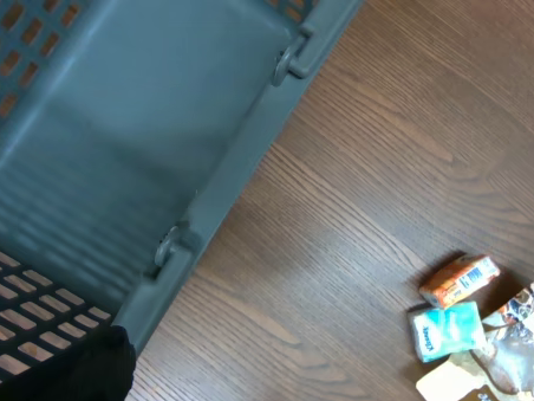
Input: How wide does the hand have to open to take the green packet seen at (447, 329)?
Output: 0.047 m
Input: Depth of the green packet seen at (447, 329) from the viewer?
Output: 0.425 m
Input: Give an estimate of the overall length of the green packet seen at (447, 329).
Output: 0.076 m
